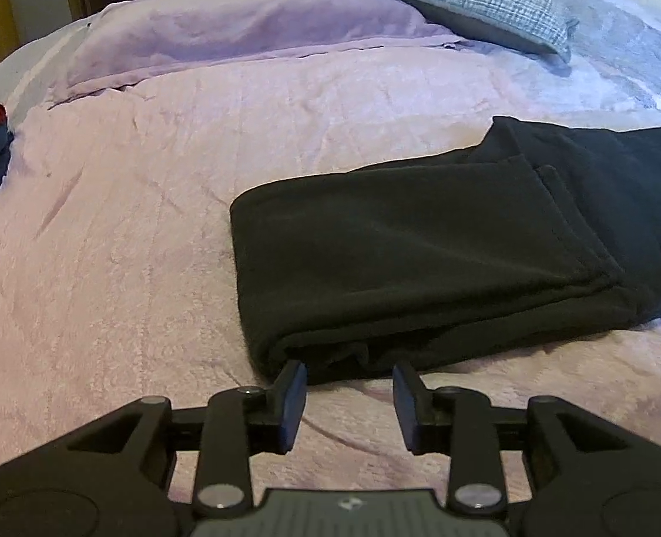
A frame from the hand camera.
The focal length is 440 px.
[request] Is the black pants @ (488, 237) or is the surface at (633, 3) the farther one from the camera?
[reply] surface at (633, 3)
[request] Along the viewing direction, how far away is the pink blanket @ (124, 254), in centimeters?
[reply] 32.5
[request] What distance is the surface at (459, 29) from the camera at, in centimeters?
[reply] 71.5
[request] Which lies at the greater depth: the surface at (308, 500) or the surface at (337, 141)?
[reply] surface at (337, 141)
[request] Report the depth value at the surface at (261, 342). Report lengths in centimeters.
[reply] 23.2
